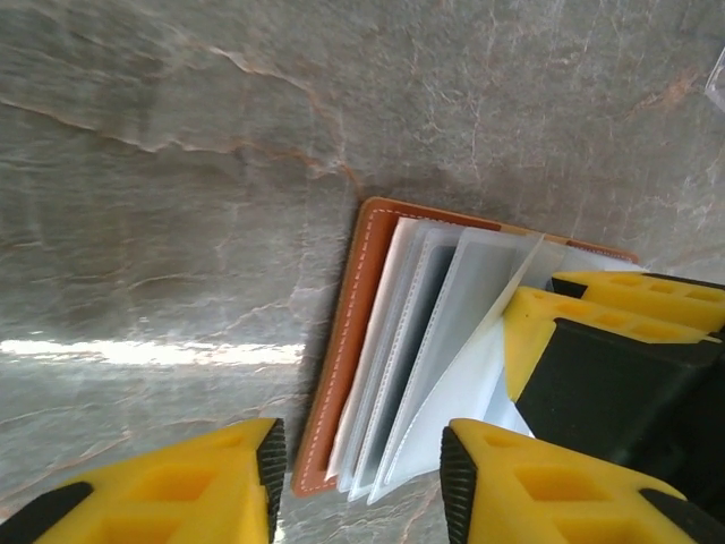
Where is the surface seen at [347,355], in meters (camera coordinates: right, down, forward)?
(-0.003, 0.025, 0.138)

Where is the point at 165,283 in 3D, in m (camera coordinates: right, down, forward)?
(-0.048, 0.003, 0.111)

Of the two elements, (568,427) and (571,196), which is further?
(571,196)

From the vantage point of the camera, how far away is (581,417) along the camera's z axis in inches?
5.05

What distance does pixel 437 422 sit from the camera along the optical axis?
163 millimetres

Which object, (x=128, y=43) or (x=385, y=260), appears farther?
(x=385, y=260)

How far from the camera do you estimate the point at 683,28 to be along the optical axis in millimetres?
170

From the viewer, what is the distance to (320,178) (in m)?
0.120

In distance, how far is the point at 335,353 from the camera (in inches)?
5.35

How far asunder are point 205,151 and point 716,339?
138mm

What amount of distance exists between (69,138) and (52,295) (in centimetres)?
3.5

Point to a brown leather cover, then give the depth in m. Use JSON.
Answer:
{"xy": [346, 340], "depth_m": 0.136}

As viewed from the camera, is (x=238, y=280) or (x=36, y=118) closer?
(x=36, y=118)

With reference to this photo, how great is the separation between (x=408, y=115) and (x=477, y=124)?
27 millimetres

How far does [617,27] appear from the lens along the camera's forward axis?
0.153 meters

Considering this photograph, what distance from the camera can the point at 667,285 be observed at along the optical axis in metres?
0.155

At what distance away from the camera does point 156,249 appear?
10.6cm

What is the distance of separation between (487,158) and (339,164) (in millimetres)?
55
